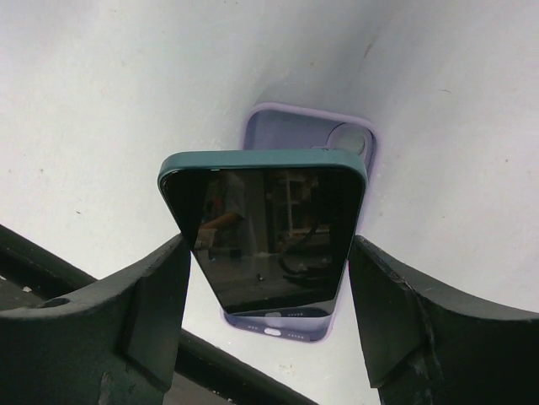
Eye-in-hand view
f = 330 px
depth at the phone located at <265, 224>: 0.129 metres
